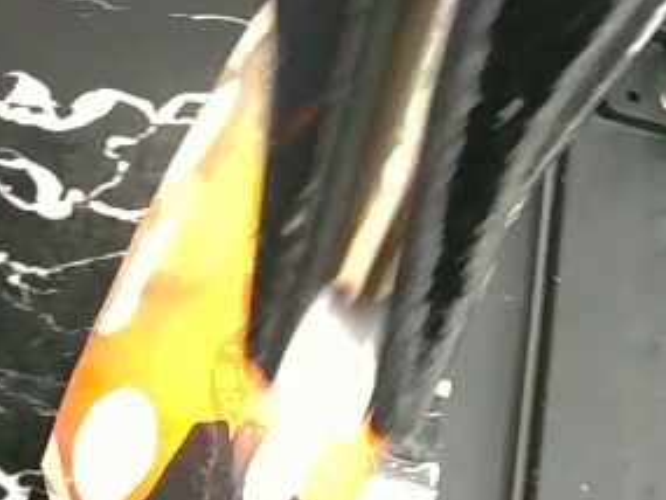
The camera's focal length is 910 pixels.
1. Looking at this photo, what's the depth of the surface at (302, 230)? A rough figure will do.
3 in.
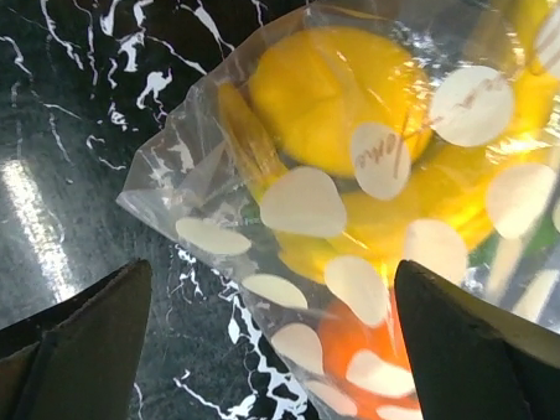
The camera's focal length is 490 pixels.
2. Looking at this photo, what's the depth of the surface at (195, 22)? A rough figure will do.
9 in.
